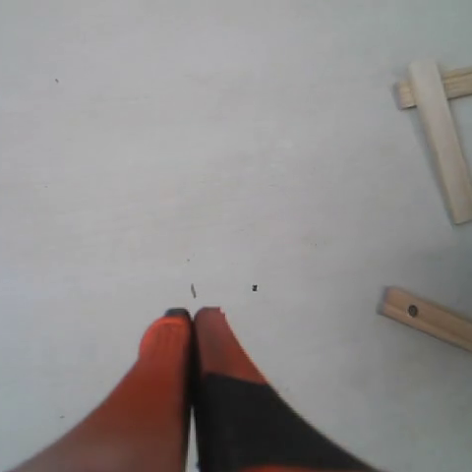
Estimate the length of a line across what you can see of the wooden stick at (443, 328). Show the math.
True size ~ 1.8 cm
Edge pixels: (440, 338), (451, 312)
Apparent size = sqrt((451 - 440)**2 + (338 - 312)**2) = 28 px
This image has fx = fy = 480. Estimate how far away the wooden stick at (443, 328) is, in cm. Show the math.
Distance = focal length * true size / apparent size = 480 * 1.8 / 28 = 30.9 cm
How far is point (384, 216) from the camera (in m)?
0.320
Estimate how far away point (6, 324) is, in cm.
27.5
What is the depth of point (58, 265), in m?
0.284
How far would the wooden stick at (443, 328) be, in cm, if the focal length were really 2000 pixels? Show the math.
Distance = focal length * true size / apparent size = 2000 * 1.8 / 28 = 128.6 cm
